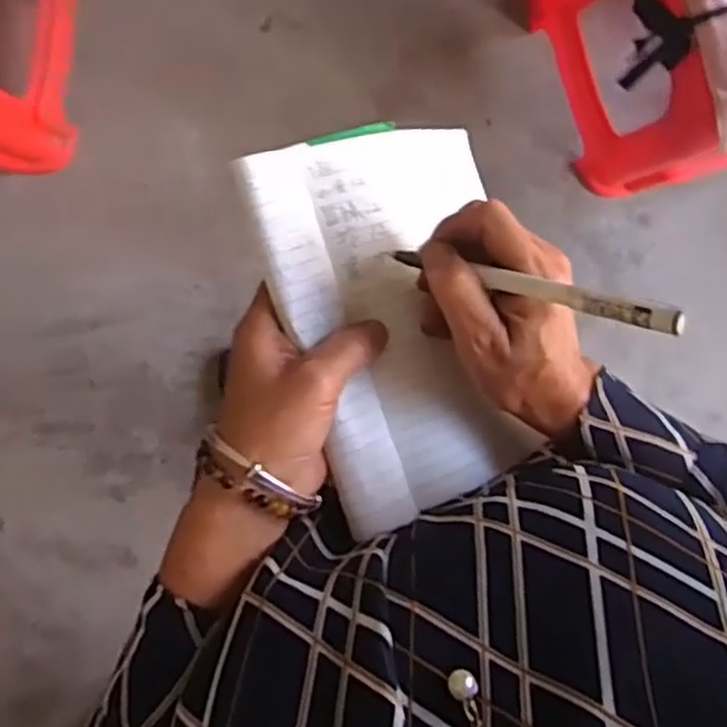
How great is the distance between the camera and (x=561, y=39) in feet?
4.031

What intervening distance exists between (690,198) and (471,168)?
3.350 feet

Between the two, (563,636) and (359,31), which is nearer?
(563,636)

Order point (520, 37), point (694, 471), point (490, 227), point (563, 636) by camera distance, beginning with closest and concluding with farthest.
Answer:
point (563, 636) < point (490, 227) < point (694, 471) < point (520, 37)

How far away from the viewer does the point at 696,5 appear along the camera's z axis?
89.6 cm

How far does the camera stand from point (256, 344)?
382 mm

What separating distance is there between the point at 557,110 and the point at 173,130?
0.682 meters

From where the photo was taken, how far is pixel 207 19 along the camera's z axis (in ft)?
4.325

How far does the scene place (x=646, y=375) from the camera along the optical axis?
1437 mm

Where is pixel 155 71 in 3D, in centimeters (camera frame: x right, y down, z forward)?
(-35.8, -50.2, 135.0)

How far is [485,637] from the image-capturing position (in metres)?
0.303

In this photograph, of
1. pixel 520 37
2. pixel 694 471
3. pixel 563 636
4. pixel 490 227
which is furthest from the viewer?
pixel 520 37

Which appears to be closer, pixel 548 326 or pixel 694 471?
pixel 548 326

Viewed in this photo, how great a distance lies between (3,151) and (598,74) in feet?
3.036

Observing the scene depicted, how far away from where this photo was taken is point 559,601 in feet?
0.990

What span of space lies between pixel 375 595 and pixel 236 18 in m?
1.229

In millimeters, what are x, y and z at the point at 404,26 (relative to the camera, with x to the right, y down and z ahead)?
(73, -597, 1368)

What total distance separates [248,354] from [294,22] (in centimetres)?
113.4

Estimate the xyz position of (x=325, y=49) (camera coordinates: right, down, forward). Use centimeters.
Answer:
(-6.7, -55.6, 137.8)

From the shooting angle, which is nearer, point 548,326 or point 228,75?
point 548,326

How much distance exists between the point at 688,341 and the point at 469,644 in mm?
1243

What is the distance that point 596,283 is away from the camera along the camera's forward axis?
148.2 centimetres

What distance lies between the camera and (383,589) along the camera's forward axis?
0.331 m
